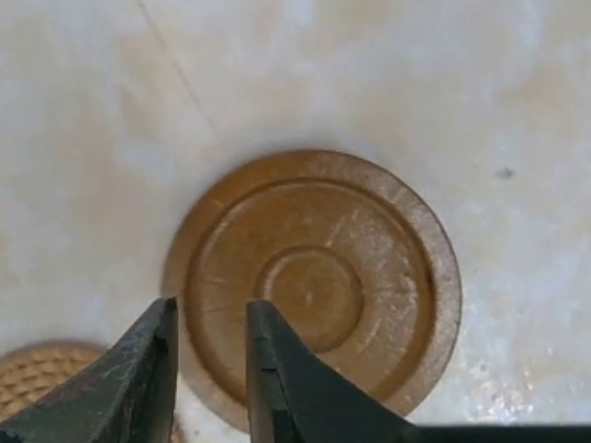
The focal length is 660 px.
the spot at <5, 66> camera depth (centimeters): 24.6
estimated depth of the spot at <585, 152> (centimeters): 25.5
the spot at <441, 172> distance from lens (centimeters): 25.3
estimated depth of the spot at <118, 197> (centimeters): 24.9
